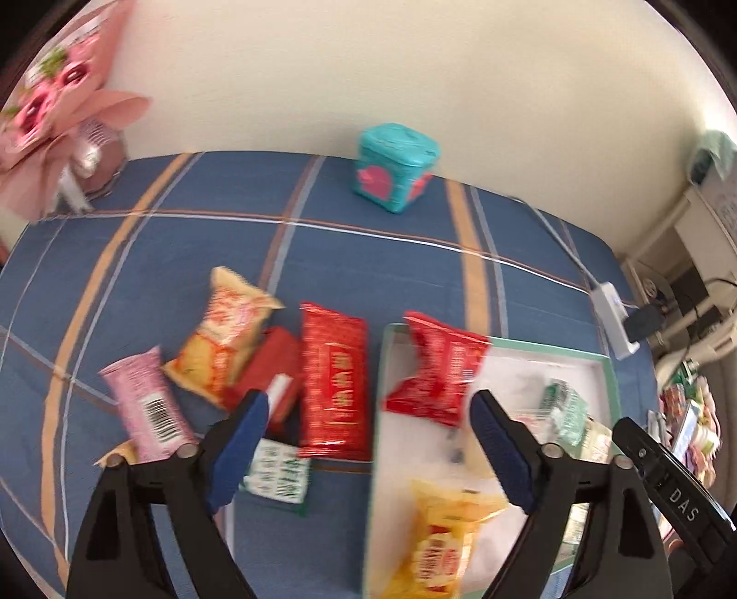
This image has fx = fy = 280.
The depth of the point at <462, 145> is 343mm.
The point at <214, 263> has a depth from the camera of 253mm.
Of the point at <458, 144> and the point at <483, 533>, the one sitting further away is the point at <458, 144>.
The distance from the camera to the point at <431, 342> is 198mm.
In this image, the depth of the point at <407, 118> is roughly 317mm.
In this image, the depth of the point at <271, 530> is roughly 160mm.
